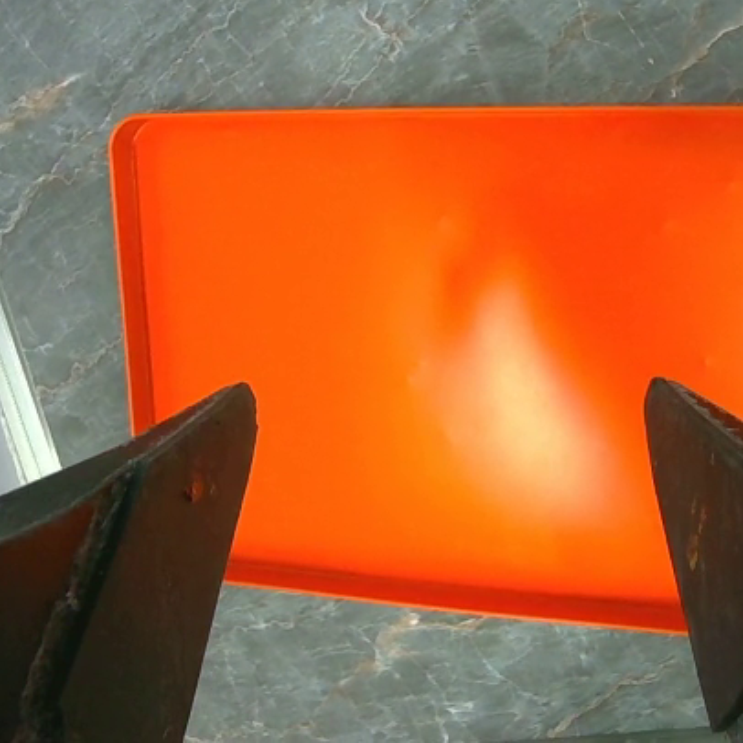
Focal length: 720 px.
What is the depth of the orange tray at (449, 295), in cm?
29.4
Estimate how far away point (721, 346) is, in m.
0.272
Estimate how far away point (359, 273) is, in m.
0.293
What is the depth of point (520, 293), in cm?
28.2
